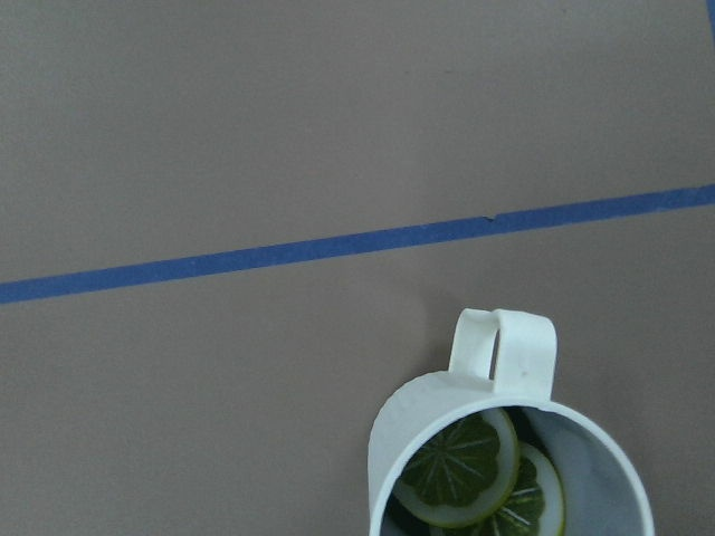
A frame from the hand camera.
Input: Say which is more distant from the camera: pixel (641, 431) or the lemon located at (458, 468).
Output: pixel (641, 431)
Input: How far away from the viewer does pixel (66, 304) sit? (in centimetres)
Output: 23.7 centimetres
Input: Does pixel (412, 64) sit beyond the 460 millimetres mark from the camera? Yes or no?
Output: no
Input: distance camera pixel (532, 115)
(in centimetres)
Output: 24.4 centimetres
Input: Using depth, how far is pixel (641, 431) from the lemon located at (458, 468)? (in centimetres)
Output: 9.6 centimetres
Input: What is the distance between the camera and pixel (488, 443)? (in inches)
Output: 8.0 inches
